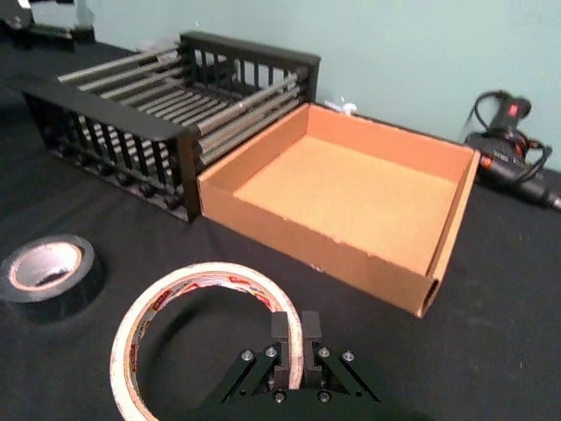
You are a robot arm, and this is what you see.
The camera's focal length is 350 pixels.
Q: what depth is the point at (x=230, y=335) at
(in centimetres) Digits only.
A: 22.1
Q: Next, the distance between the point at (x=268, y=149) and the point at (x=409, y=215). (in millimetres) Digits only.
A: 158
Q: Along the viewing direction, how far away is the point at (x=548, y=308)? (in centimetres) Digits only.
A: 24.5
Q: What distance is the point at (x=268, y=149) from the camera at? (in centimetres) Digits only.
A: 36.9
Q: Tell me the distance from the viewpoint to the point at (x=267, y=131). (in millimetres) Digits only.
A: 359
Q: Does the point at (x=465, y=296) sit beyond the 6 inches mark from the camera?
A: Yes.
